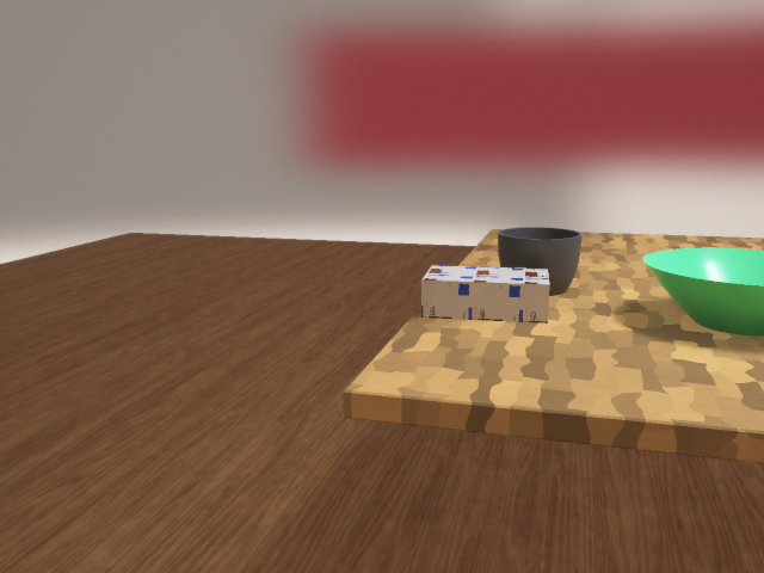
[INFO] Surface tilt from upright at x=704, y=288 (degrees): 37
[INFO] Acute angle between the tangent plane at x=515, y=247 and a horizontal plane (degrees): 88
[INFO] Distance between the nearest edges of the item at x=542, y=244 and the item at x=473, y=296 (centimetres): 3.5
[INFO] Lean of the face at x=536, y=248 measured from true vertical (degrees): 2
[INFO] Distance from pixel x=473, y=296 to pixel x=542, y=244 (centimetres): 16.8
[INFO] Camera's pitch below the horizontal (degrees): 13
